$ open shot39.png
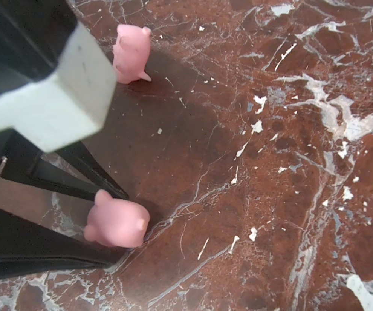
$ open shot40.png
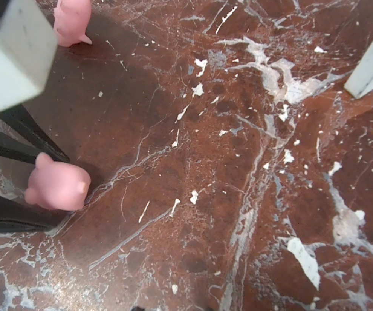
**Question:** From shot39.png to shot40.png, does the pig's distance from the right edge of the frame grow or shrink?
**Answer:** grow

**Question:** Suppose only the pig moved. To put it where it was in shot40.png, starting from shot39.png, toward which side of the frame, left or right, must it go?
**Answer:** left

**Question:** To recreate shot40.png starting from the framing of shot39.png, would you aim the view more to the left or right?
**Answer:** right

